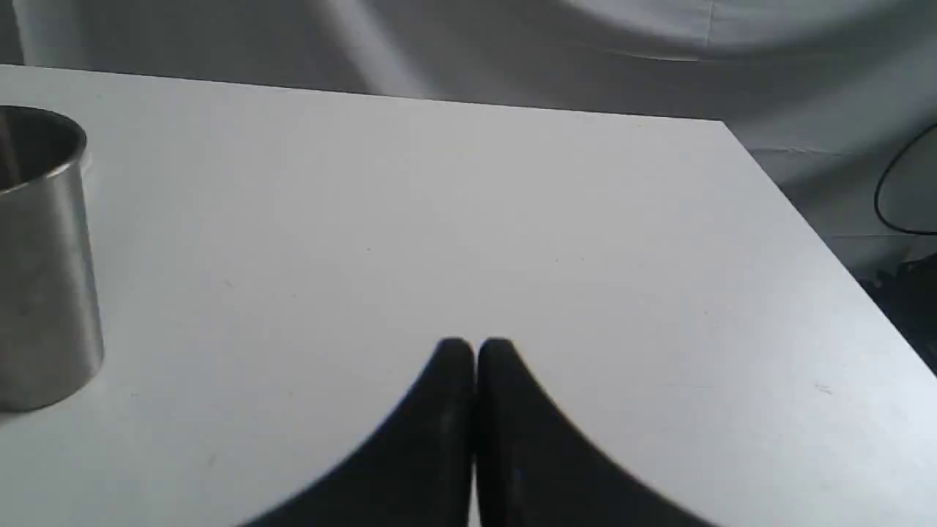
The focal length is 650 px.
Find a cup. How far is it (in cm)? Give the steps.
Pixel: (50, 317)
Edge pixels: (51, 112), (51, 403)
Size in pixels = 403 − 112 = 291 px
Actual size ≈ 14.0 cm
Distance from the camera = focal length × actual size / size in pixels = 650 × 14.0 / 291 = 31.3 cm
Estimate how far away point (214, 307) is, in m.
0.38
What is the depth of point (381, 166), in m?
0.56
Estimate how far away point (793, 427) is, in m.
0.37
